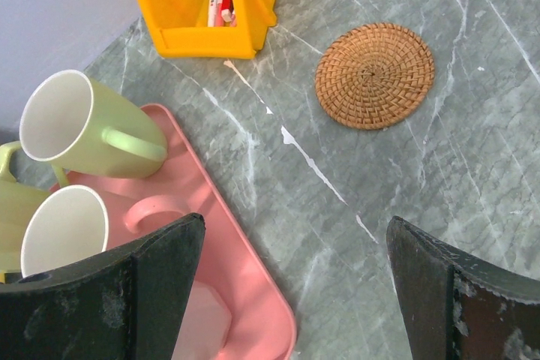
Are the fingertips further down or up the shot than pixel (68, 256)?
The fingertips are further up in the shot.
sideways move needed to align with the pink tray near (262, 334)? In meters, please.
For the pink tray: 0.031 m left.
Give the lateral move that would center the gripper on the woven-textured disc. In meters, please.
Looks like 0.066 m right.
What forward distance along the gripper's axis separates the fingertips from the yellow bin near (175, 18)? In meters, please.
0.280 m more.
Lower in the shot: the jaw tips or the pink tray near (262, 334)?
The pink tray near (262, 334) is lower in the shot.
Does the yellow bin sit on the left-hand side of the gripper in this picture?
Yes.
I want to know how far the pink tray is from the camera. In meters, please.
Its depth is about 0.271 m.
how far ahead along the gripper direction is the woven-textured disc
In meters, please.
I'd say 0.185 m.
